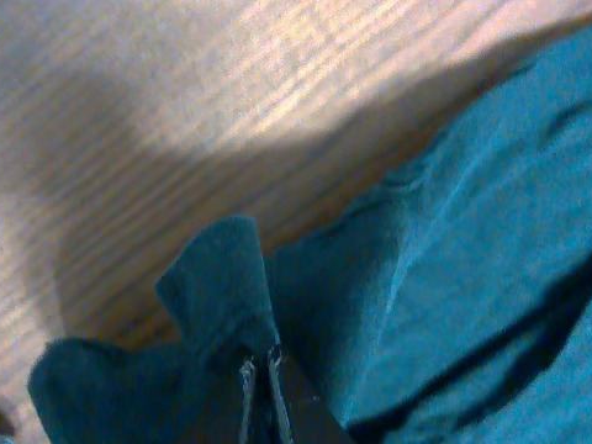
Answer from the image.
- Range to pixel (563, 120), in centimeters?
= 22.7
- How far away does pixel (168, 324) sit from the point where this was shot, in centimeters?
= 19.1
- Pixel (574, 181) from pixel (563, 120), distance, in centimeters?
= 3.4
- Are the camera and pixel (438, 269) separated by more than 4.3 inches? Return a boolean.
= True
